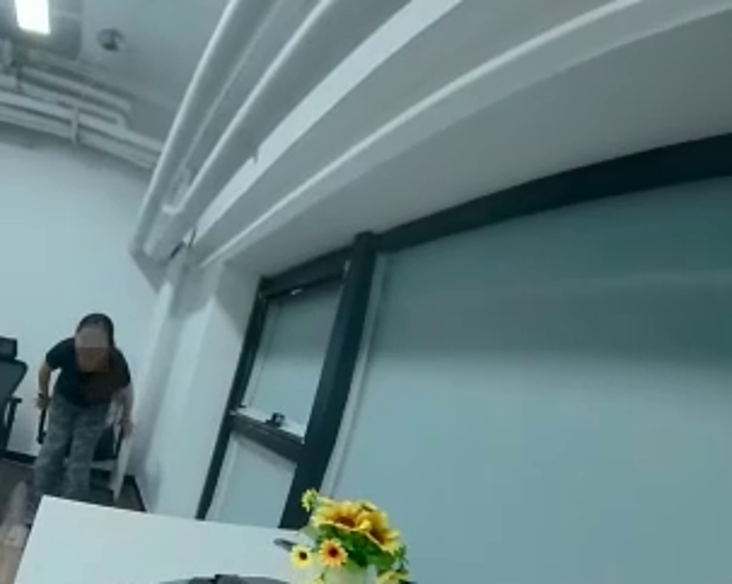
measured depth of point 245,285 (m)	2.15
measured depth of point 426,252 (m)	1.40
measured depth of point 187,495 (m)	1.75
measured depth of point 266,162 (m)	1.59
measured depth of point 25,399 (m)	1.86
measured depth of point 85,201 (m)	2.45
